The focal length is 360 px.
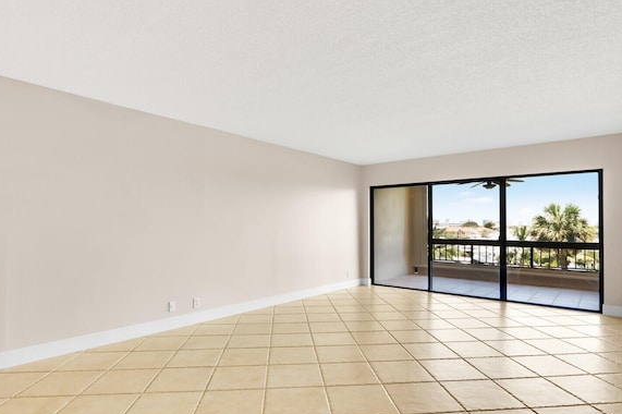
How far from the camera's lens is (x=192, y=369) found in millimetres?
2931

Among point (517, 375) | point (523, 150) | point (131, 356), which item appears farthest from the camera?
point (523, 150)

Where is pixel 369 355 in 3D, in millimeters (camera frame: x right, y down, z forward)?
(533, 1346, 3180)

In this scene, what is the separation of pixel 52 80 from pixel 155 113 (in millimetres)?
1026

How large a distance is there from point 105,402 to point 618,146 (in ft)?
20.5

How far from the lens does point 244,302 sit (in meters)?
4.89

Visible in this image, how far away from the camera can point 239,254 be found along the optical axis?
487 cm

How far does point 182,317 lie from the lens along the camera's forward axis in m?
4.21

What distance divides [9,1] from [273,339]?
130 inches

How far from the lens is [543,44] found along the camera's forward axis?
7.86ft

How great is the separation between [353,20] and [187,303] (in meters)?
3.57

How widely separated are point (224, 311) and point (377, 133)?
10.1ft

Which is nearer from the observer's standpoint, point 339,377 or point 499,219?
point 339,377

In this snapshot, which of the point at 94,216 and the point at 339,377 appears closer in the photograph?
the point at 339,377

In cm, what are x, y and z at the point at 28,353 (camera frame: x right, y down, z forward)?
(-243, 126, 309)

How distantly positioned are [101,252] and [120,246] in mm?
184

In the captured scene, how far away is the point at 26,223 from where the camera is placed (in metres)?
3.14

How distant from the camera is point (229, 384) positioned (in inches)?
104

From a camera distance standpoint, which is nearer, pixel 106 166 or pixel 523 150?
pixel 106 166

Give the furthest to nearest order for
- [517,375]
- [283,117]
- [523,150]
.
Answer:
[523,150], [283,117], [517,375]

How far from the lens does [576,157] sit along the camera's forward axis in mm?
4916

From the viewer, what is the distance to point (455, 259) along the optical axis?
6.58m

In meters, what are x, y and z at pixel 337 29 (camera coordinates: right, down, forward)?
(0.17, -1.12, 2.26)
